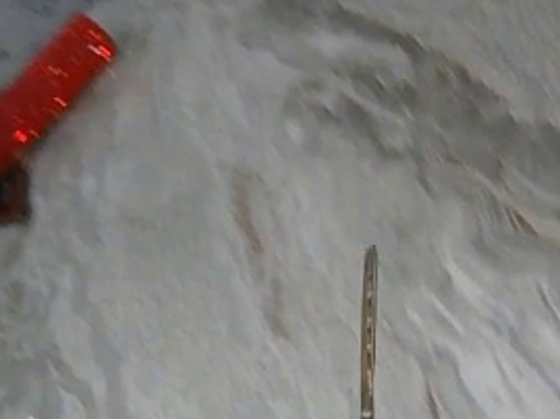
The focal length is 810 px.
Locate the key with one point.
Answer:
[370,357]

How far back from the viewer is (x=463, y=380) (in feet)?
0.964

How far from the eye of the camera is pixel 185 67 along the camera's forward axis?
0.546 m

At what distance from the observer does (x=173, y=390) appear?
380 mm

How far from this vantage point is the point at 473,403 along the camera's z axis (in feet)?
0.939

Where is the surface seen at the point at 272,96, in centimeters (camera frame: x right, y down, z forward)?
(-0.3, -6.5, 46.7)

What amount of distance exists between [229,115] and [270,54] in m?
0.046

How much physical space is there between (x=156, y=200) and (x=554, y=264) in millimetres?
251

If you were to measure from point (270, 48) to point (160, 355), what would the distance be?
0.202 meters

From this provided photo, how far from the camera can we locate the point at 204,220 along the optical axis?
0.439 m

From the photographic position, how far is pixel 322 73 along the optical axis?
452 mm

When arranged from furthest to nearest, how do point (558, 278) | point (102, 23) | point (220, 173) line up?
1. point (102, 23)
2. point (220, 173)
3. point (558, 278)

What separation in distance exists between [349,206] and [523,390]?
13.3cm

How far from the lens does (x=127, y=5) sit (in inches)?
25.86

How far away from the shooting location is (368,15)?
18.08 inches

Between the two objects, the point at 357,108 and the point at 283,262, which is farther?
the point at 357,108

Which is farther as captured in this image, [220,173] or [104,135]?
[104,135]

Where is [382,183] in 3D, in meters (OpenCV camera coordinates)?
(0.048, -0.012, 0.376)
